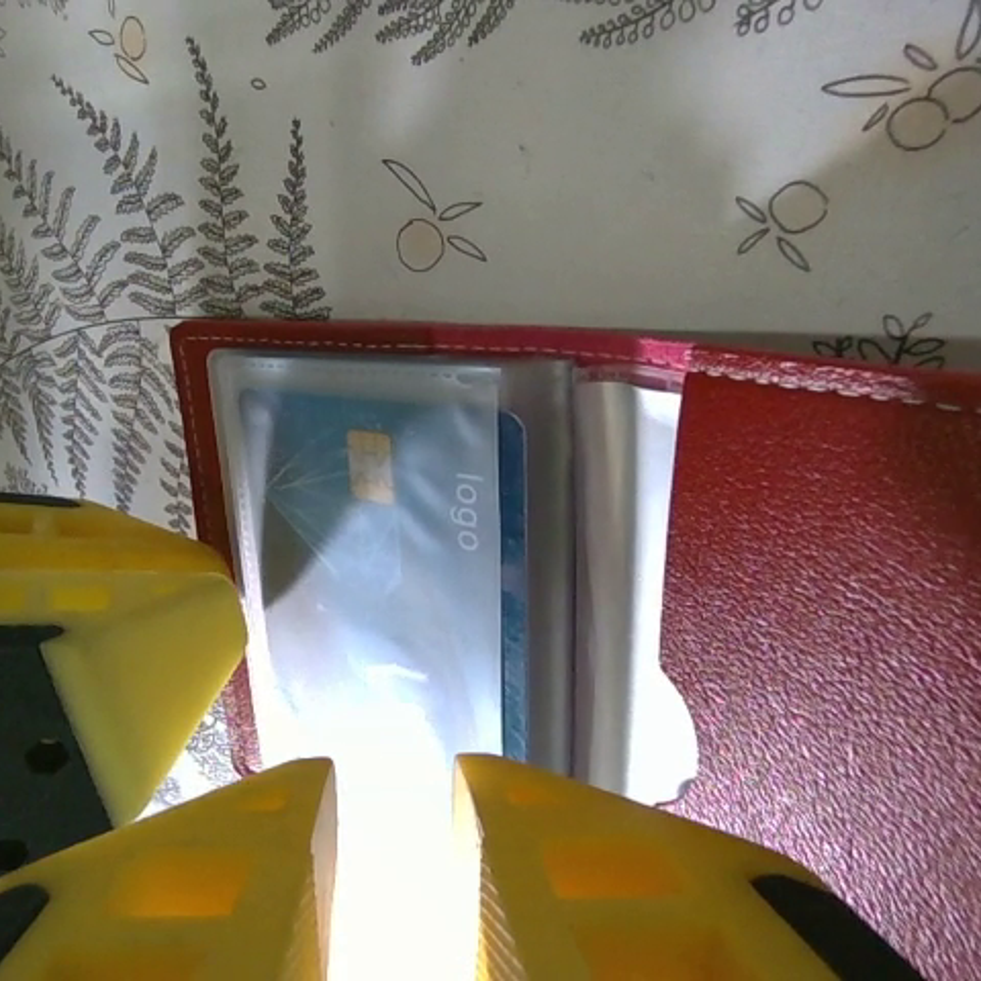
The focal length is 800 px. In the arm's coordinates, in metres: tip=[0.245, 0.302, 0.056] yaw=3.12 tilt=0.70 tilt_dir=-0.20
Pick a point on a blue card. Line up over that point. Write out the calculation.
Blue card: pixel (393, 563)
Where the gripper would land: (527, 683)
Offset right in the picture ≈ -0.023 m
Offset up in the picture ≈ 0.014 m
Picture right, in the arm's axes = (cos(yaw), sin(yaw)) = (cos(3.12), sin(3.12)) = (-1.000, 0.022)
Picture up, in the arm's axes = (-sin(yaw), cos(yaw)) = (-0.022, -1.000)
Move = offset right × picture right + offset up × picture up = -0.023 × (-1.000, 0.022) + 0.014 × (-0.022, -1.000) = (0.023, -0.015) m
New position = tip + move = (0.245, 0.302) + (0.023, -0.015) = (0.268, 0.287) m
Length of the move = √(0.023² + (-0.015)²) = 0.027 m
Already lined up (within 0.02 m)? 0.027 ≥ 0.02, so no
